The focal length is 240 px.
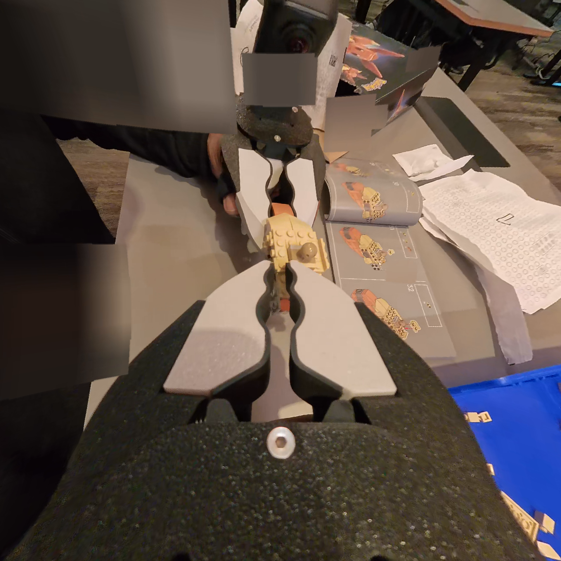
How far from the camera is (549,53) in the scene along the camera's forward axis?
3542mm

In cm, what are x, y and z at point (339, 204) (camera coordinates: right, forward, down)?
(7.7, 30.3, -9.8)

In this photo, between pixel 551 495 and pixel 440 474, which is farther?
pixel 551 495

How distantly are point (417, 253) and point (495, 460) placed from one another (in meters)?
0.227

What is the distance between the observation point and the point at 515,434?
0.748 feet

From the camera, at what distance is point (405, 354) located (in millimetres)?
74

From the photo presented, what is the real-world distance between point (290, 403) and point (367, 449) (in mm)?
185

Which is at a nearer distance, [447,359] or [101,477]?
[101,477]

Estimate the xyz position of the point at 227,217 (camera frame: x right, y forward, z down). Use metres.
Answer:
(-0.069, 0.309, -0.082)

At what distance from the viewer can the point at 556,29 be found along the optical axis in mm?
3587

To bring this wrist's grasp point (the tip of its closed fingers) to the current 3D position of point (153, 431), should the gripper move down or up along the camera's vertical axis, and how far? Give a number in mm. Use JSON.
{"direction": "down", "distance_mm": 45}

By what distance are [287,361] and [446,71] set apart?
343.1cm

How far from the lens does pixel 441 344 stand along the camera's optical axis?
0.861 feet

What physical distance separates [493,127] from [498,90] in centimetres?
376.3

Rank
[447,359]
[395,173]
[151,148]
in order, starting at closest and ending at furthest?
[447,359], [151,148], [395,173]

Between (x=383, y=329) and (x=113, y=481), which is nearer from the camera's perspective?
(x=113, y=481)

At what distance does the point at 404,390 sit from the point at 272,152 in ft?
0.699

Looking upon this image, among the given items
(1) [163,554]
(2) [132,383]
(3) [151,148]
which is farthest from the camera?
(3) [151,148]

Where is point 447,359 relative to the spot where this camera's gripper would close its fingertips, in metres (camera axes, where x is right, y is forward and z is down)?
(0.184, 0.114, 0.097)

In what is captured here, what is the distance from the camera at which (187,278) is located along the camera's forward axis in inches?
10.29

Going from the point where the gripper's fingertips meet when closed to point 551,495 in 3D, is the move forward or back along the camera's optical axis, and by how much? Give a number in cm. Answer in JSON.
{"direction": "forward", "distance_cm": 6.4}

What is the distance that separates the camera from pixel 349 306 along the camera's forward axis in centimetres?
9.4

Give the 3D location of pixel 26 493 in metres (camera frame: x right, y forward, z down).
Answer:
(-0.193, 0.179, 0.162)

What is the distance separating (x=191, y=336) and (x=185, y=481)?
1.62 inches

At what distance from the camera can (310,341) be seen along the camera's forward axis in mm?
78

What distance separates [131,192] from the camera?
306mm

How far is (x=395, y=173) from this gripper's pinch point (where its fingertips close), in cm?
33.4
